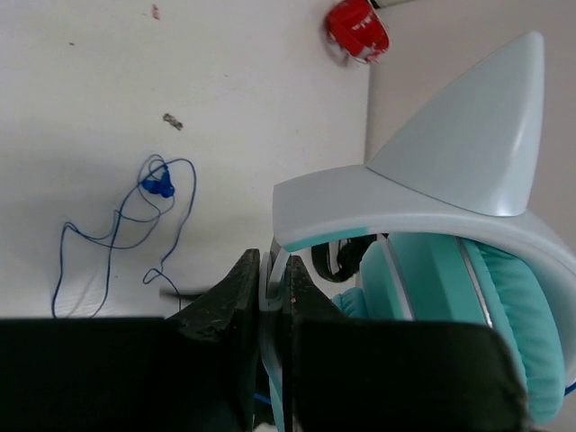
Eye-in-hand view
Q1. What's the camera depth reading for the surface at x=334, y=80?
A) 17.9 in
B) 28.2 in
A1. B)

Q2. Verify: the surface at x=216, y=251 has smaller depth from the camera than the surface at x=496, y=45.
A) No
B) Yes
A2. B)

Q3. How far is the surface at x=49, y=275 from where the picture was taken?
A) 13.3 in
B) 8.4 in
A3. A)

